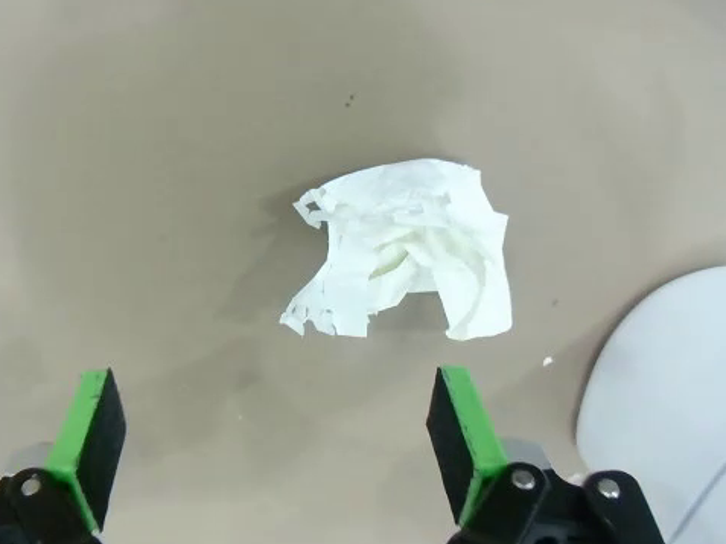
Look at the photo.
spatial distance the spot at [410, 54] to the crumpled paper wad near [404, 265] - 2.7 in
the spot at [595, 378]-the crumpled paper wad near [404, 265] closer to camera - the crumpled paper wad near [404, 265]
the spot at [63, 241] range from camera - 6.6 in
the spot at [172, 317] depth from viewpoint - 7.5 in
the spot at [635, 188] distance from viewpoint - 8.3 in
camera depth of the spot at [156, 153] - 6.3 in
